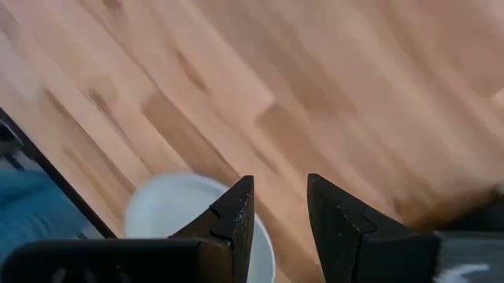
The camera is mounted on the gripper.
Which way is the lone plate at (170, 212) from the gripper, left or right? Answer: My answer: left.
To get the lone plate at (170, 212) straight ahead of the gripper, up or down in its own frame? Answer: It's down.
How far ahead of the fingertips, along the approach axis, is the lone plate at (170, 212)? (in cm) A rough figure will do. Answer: About 18 cm, forward only.
